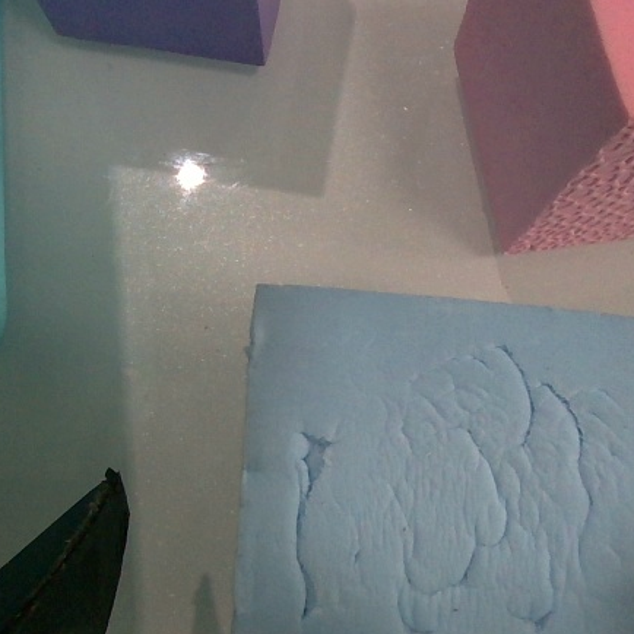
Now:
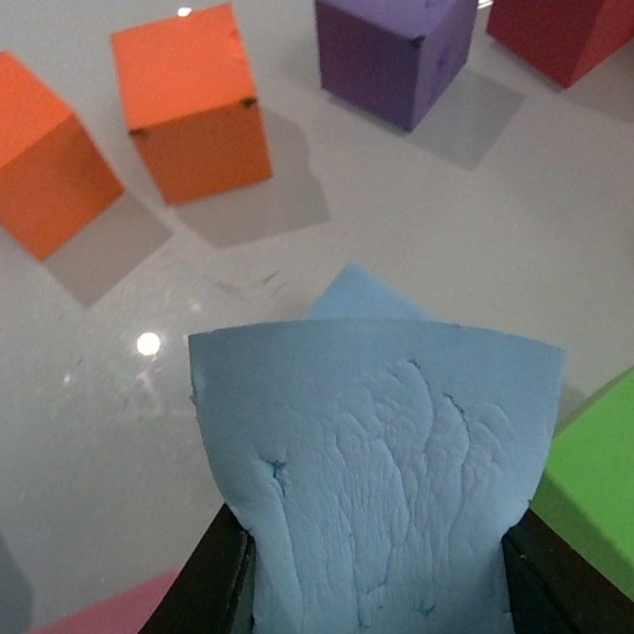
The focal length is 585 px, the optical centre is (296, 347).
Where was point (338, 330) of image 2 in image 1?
moved
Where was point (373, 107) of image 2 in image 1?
out of view
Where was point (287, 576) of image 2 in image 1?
moved
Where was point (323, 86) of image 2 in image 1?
out of view
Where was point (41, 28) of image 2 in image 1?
out of view
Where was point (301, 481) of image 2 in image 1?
moved
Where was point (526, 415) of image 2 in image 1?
moved
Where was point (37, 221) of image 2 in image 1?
out of view
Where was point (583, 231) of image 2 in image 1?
out of view
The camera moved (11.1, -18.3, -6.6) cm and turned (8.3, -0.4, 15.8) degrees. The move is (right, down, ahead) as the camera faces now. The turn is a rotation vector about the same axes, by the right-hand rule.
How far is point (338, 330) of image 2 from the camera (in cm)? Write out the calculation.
Match in image 1: it moved, so can't triangulate
Estimated depth ≈ 8.4 cm
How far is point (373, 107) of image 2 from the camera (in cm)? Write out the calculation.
Match in image 1: out of view, so can't triangulate
Estimated depth ≈ 31.2 cm
